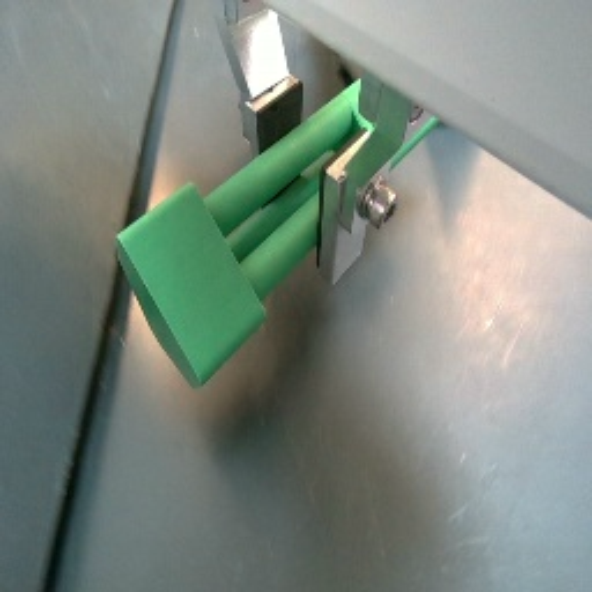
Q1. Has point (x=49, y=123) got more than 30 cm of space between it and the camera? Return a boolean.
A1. False

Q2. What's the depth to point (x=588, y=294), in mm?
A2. 168 mm

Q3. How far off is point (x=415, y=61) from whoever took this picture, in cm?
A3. 6.7 cm

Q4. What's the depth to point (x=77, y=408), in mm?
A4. 136 mm

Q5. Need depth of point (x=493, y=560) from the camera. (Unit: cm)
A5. 11.8 cm

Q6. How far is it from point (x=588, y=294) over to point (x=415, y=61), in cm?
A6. 15.8 cm

